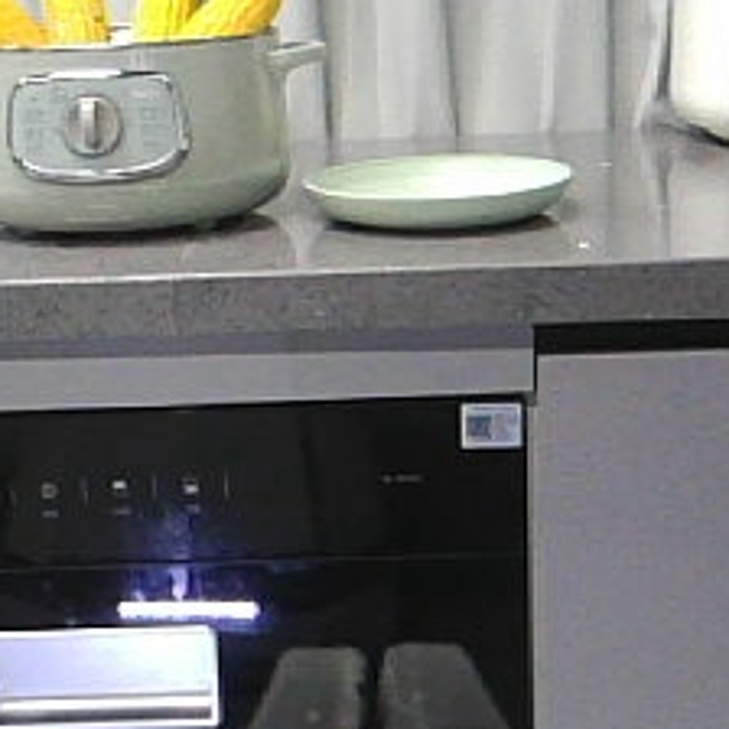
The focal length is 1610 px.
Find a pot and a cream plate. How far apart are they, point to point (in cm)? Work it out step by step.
Pot: pixel (122, 135), depth ≈ 107.9 cm
Cream plate: pixel (476, 200), depth ≈ 109.1 cm
Offset in the image plane ≈ 24.3 cm
Depth offset = 109.1 - 107.9 = 1.2 cm
Distance = √(offset in the image plane² + depth offset²) = √(24.3² + 1.2²) = 24.3 cm
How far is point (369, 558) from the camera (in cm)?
107.7
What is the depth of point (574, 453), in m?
1.05
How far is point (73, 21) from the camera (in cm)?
123.7
